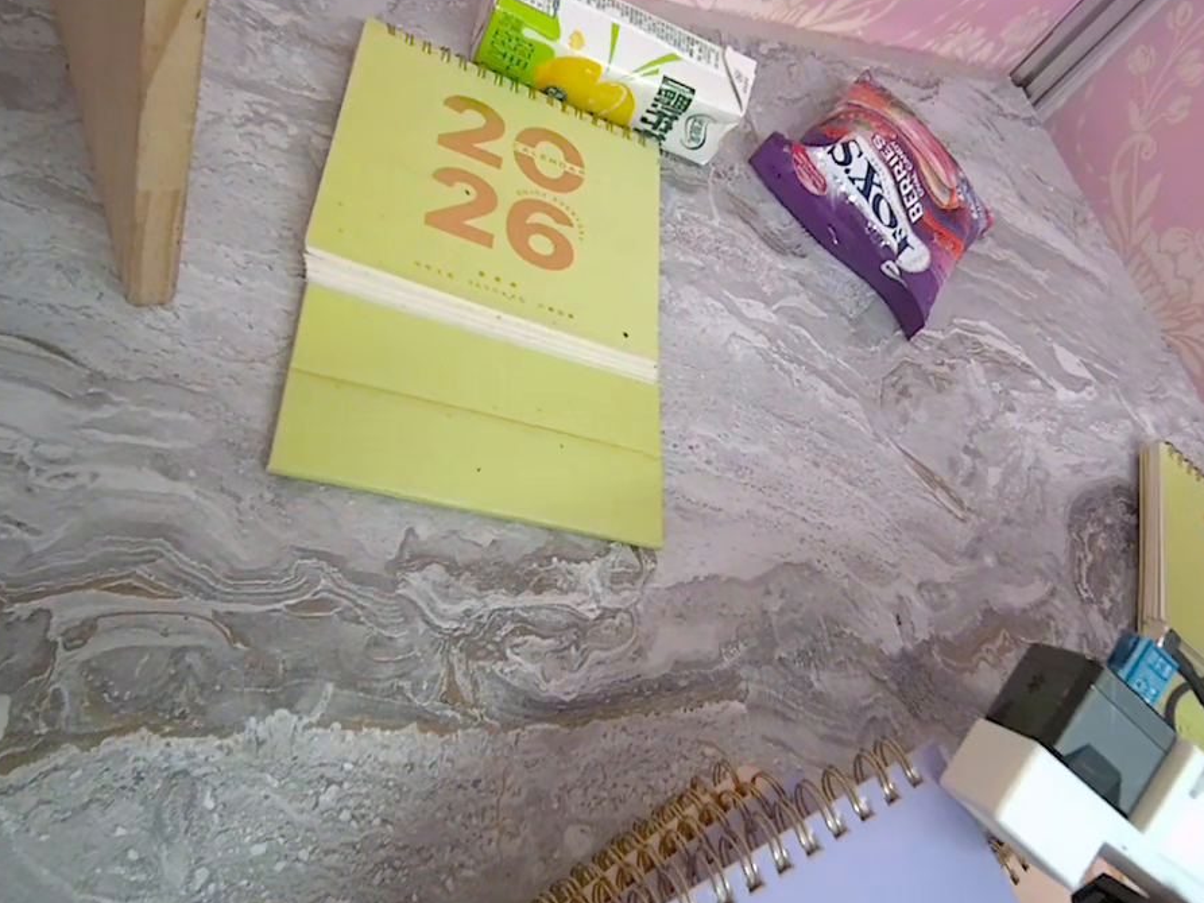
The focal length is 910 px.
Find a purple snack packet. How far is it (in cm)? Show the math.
Location: (873, 188)
Edge pixels: (816, 125), (951, 268)
Span in the image = sqrt((951 - 816)**2 + (268 - 125)**2) = 197 px
True span ~ 11.0 cm
Distance from the camera = focal length * true span / span in the image = 910 * 11.0 / 197 = 50.8 cm
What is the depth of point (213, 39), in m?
0.380
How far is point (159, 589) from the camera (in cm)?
27.8
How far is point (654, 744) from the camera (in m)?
0.335
